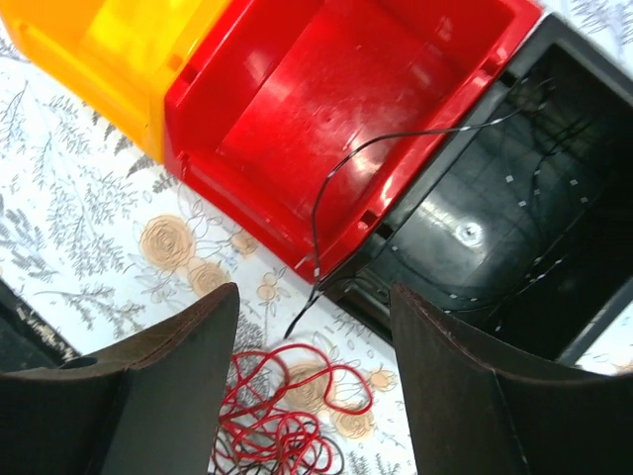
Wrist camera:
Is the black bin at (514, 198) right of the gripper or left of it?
right
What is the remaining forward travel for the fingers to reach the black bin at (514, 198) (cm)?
11 cm
